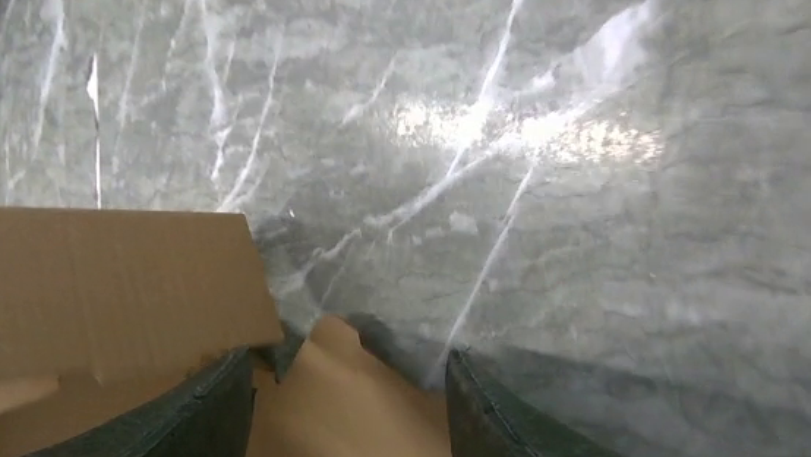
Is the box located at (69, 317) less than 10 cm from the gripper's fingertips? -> Yes.
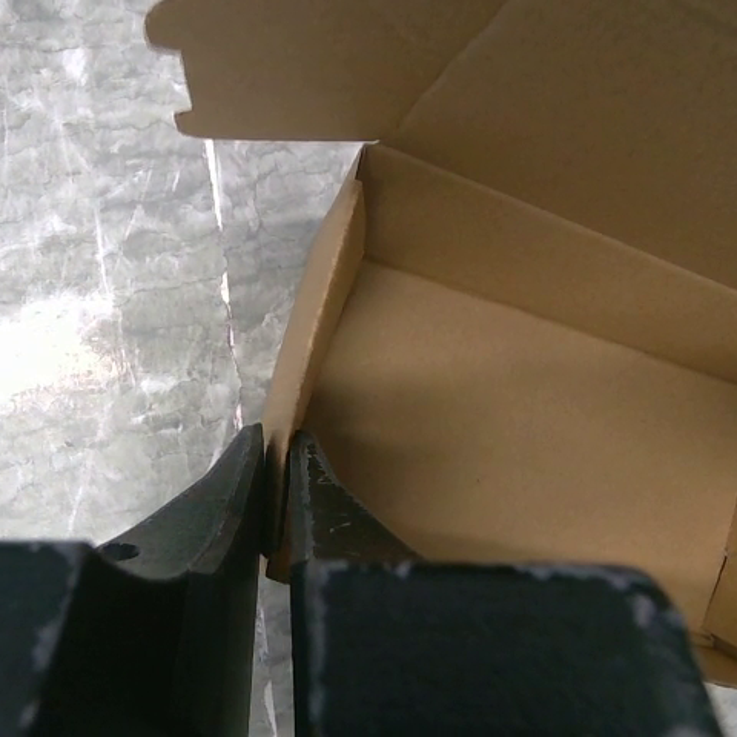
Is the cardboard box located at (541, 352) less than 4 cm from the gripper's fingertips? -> No.
